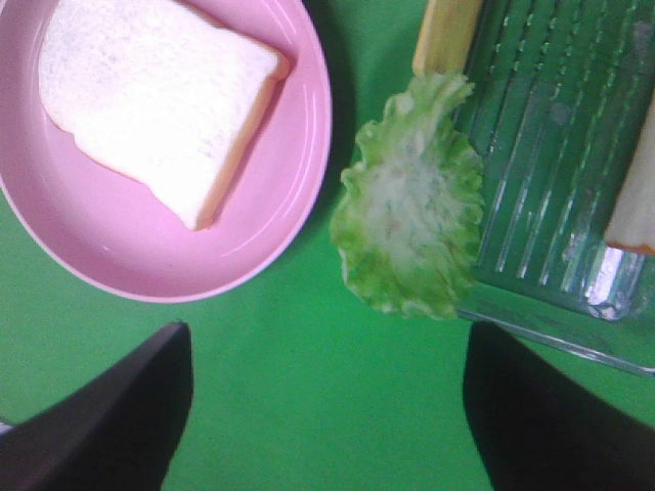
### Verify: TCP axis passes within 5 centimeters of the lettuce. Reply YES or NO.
YES

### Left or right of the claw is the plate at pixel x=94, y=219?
Left

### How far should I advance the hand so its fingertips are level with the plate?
19.4 centimeters

